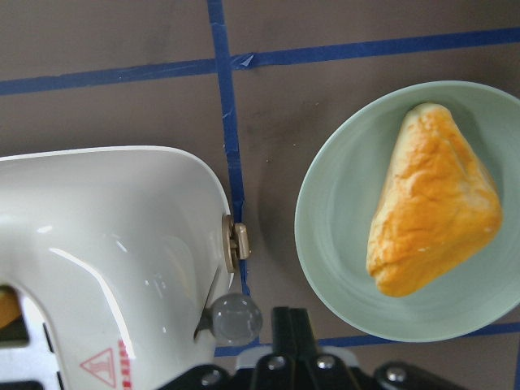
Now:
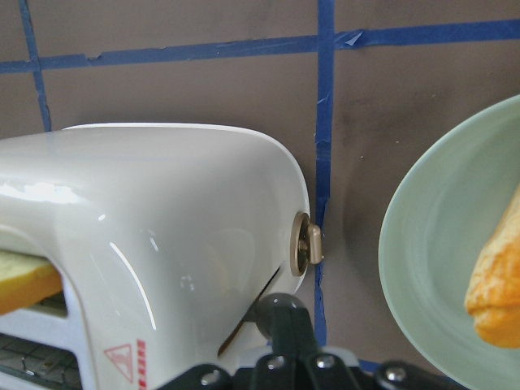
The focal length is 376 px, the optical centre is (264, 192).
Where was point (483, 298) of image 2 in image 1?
[379, 259]
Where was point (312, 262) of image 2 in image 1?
[241, 257]
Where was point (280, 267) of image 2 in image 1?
[218, 267]
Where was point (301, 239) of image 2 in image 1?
[230, 238]
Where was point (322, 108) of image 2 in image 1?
[227, 122]
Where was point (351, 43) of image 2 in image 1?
[245, 64]
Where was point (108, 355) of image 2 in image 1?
[85, 367]
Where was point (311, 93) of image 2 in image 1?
[216, 109]
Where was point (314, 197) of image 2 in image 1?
[231, 202]
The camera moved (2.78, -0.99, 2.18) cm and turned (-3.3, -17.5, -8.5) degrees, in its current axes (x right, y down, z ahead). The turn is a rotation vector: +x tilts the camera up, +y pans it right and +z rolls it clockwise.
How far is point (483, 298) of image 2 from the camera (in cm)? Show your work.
In image 1: (379, 259)
Lens distortion: small
With the camera's turn undone = (379, 259) rotated by (3.3, 17.5, 8.5) degrees = (508, 273)
Parallax in x = 508 − 483 = 25 px
Pixels from centre = 508 − 264 = 244 px
Depth = (focal length × move right − pixels from centre × move ahead) ÷ parallax = (376 × 2.78 − 244 × 2.18) ÷ 25 = (1045.28 − 531.92) ÷ 25 = 513.36 ÷ 25 = 20.5 cm
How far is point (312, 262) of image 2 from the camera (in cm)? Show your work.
In image 1: (241, 257)
Lens distortion: small
With the camera's turn undone = (241, 257) rotated by (3.3, 17.5, 8.5) degrees = (349, 241)
Parallax in x = 349 − 312 = 37 px
Pixels from centre = 349 − 264 = 85 px
Depth = (focal length × move right − pixels from centre × move ahead) ÷ parallax = (376 × 2.78 − 85 × 2.18) ÷ 37 = (1045.28 − 185.3) ÷ 37 = 859.98 ÷ 37 = 23.2 cm
